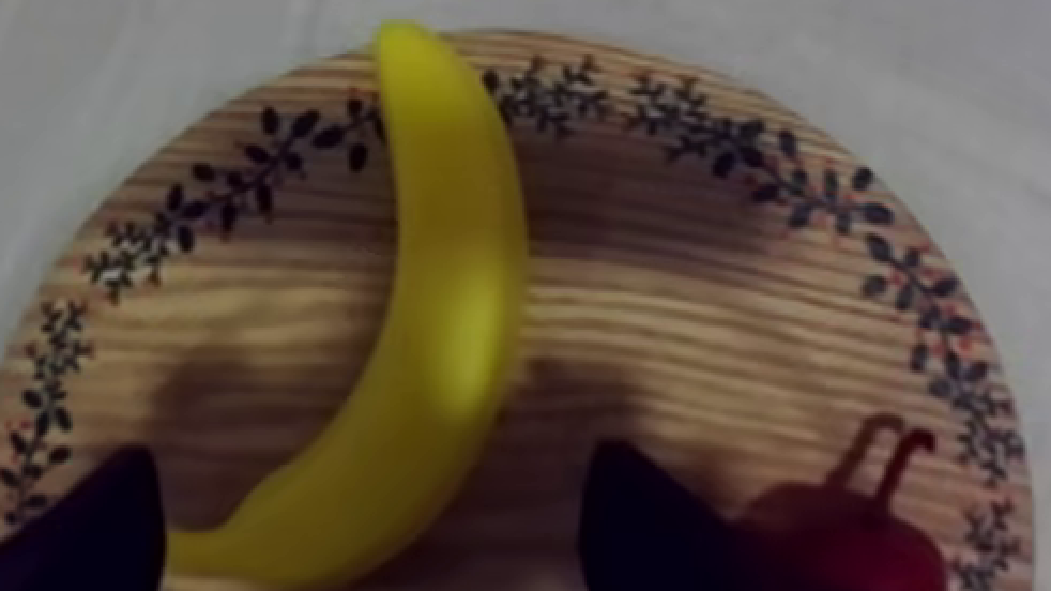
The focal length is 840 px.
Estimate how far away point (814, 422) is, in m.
0.194
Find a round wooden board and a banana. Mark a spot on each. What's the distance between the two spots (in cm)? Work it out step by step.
Round wooden board: at (668, 281), depth: about 20.2 cm
Banana: at (446, 281), depth: about 18.4 cm
Offset in the image plane: about 5.7 cm
Depth offset = 20.2 - 18.4 = 1.8 cm
Total distance = sqrt(offset in the image plane^2 + depth offset^2) = sqrt(5.7^2 + 1.8^2) = 6.0 cm
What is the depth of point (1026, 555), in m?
0.175
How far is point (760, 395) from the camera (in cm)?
19.7
